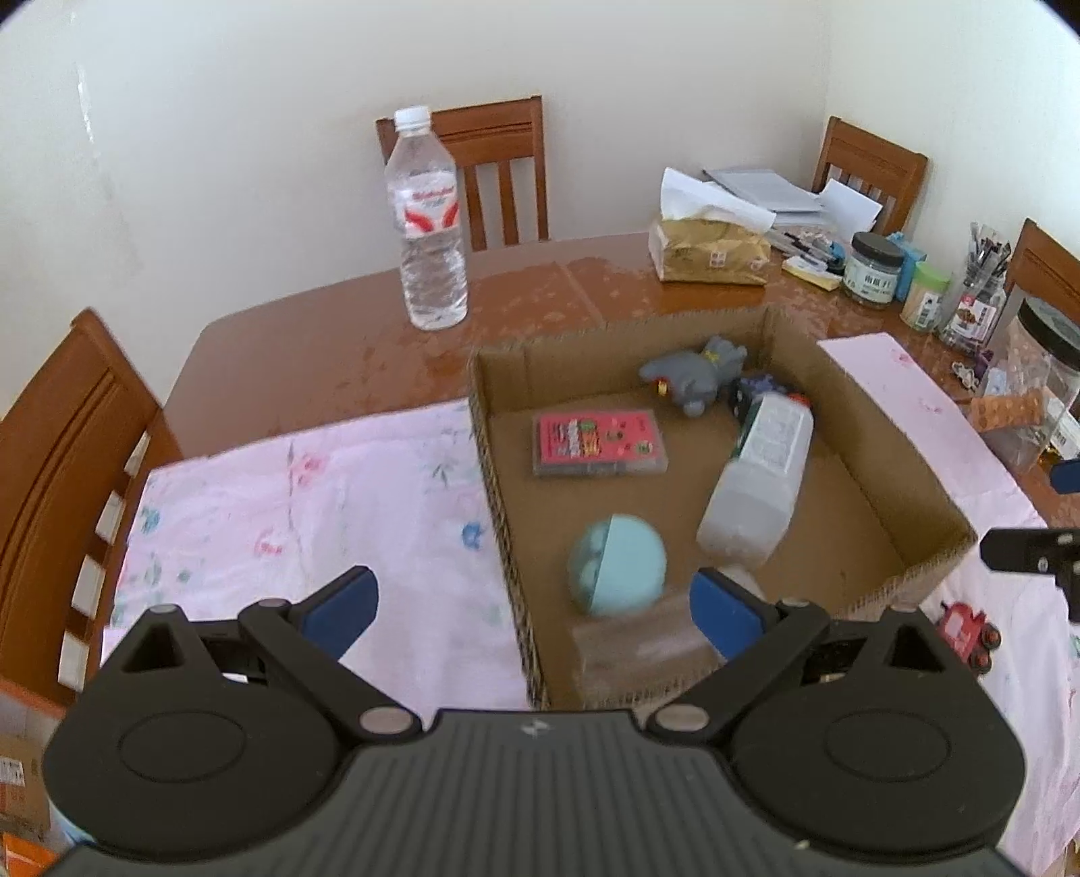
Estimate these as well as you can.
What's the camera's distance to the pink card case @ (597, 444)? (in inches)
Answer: 13
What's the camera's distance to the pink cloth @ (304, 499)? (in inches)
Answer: 13
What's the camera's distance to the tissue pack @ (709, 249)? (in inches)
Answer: 20
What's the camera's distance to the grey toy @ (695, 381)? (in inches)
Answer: 13
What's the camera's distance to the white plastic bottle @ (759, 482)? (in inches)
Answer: 9
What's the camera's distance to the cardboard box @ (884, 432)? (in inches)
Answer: 10
